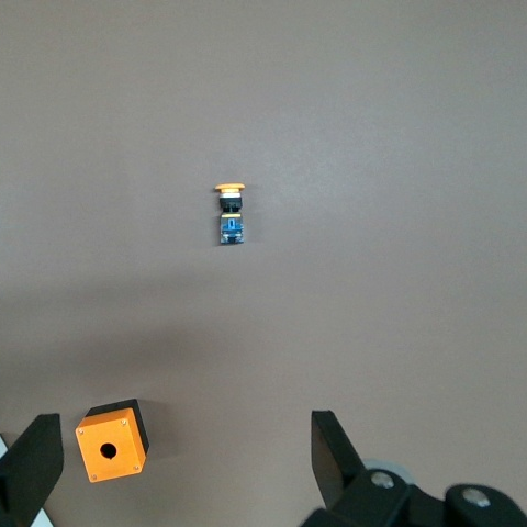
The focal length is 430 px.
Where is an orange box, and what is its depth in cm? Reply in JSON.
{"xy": [113, 441], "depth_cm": 55.3}
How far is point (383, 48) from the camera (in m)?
0.549
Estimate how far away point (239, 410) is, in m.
0.608
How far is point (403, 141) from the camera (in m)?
0.562
